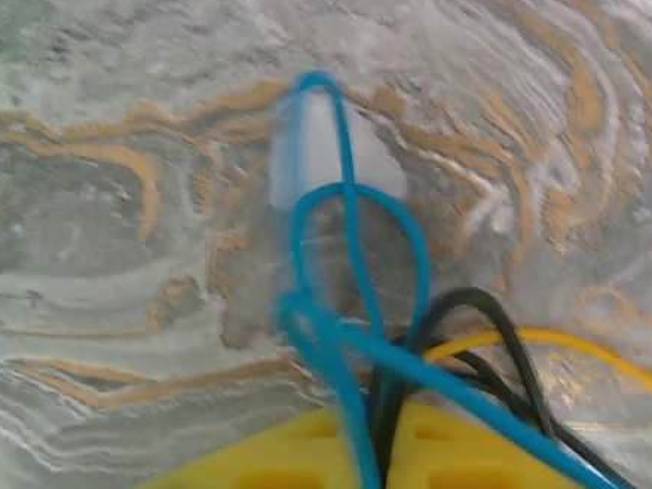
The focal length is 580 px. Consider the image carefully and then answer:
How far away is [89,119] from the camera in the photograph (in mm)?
92

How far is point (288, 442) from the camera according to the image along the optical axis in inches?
3.07

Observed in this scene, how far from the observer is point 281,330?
0.311ft

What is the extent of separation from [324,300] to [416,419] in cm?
2.3

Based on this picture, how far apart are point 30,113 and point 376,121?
2.12 inches

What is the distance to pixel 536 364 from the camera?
94 millimetres

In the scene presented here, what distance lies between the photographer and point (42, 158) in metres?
0.093

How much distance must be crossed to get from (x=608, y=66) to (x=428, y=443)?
0.064 m

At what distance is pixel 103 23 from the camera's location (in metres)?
0.090

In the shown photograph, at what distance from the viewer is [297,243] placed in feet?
0.306

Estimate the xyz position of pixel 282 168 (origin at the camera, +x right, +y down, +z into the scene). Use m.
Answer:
(-0.007, -0.012, 0.092)

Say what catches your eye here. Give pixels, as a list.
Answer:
- blue cable (357, 232)
- yellow cable (627, 366)
- black cable (478, 306)

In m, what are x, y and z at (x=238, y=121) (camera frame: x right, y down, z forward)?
(-0.014, -0.019, 0.091)

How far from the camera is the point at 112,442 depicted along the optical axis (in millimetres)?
98

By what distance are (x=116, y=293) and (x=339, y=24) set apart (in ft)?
0.180
